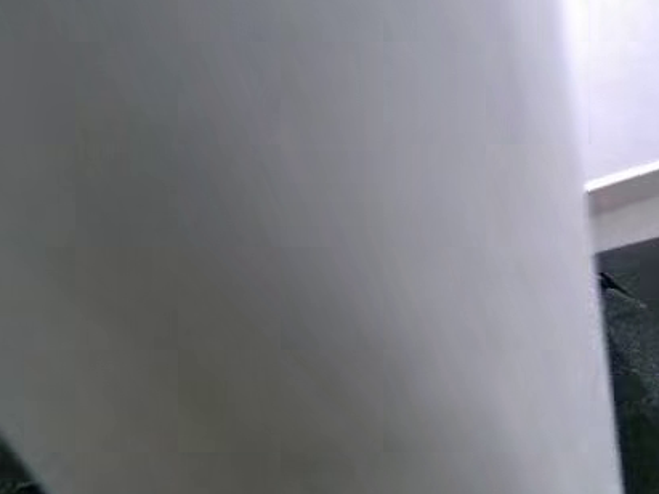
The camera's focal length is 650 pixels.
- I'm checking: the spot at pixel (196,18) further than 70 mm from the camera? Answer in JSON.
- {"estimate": false}
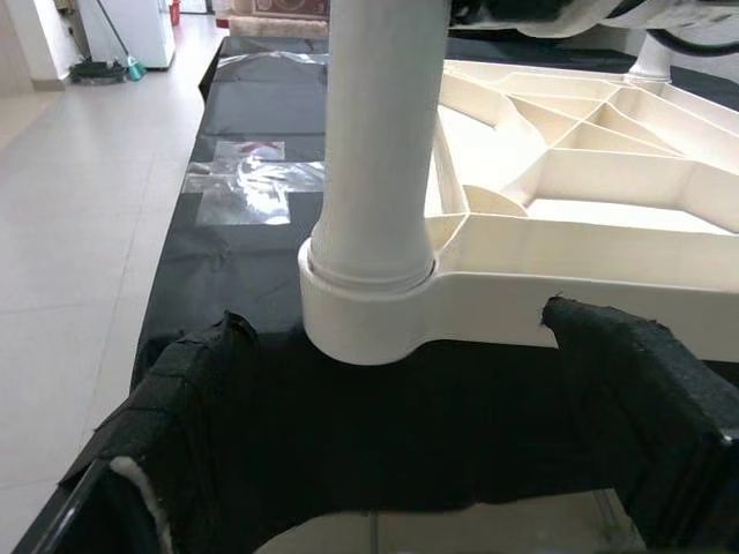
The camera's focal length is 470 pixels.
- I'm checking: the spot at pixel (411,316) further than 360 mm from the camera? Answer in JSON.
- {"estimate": false}
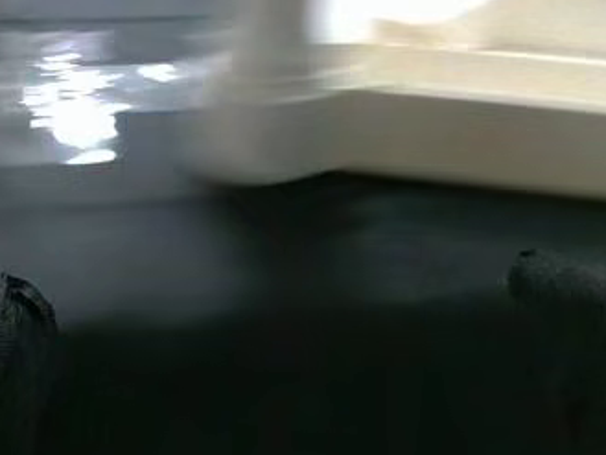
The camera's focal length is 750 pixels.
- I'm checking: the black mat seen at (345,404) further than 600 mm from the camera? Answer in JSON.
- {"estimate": false}
